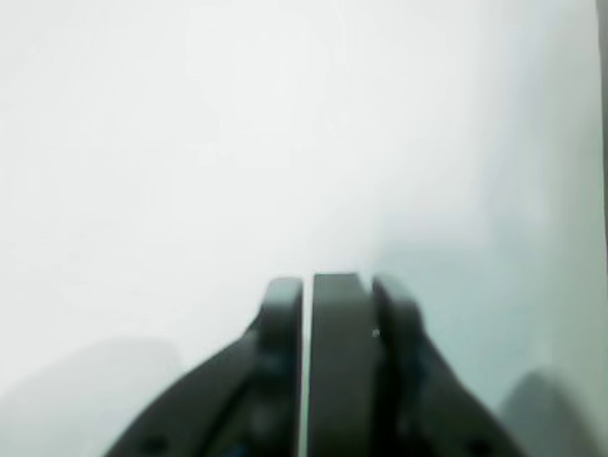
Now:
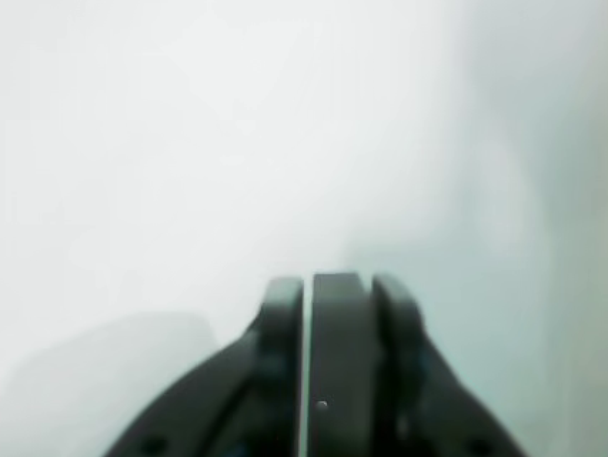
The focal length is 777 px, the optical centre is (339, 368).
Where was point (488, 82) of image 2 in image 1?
[457, 103]
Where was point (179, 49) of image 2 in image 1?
[170, 86]
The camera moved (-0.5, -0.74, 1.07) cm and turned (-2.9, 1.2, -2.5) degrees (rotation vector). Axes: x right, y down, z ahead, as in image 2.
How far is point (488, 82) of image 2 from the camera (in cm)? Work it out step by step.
Match in image 1: (457, 103)
Lens distortion: small
Corrected for the turn = (457, 103) rotated by (2.9, -1.2, 2.5) degrees = (455, 64)
Shift in x = 455 - 488 = -33 px
Pixels from centre = 455 - 339 = 116 px
Depth = (focal length · move right - pixels from centre · move ahead) / shift = (777 · (-0.5) - 116 · 1.07) / (-33) = (-388.5 - 124.12) / (-33) = -512.62 / (-33) = 15.5 cm
